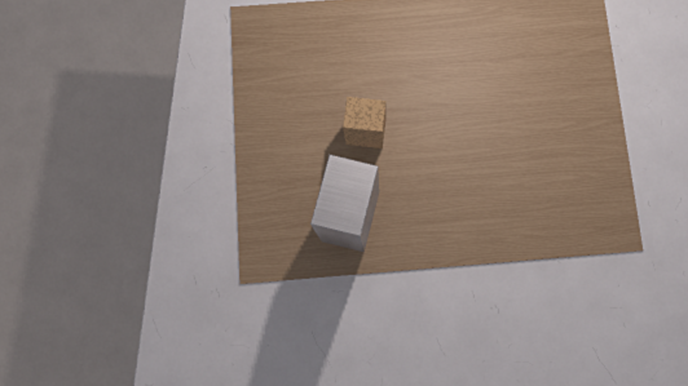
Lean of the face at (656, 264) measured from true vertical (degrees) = 90 deg
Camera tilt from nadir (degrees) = 10 deg
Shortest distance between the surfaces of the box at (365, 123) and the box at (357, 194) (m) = 0.06 metres
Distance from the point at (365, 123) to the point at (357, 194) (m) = 0.14 metres
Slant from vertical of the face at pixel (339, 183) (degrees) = 90 deg
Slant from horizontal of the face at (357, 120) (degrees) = 0 deg
